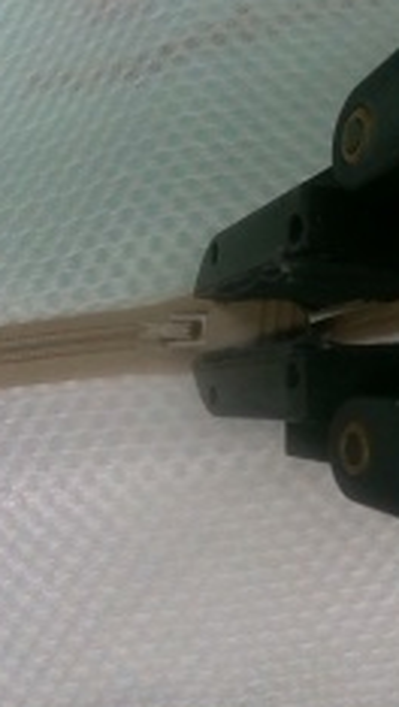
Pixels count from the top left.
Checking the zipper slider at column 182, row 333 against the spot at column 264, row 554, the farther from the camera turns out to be the spot at column 264, row 554.
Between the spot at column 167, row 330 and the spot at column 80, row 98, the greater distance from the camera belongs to the spot at column 80, row 98.
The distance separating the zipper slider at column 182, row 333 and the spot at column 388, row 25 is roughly 9 cm.
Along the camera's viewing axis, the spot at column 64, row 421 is 13 cm out.
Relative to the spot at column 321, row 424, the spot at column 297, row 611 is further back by 5 cm.
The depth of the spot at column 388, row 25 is 15 cm.
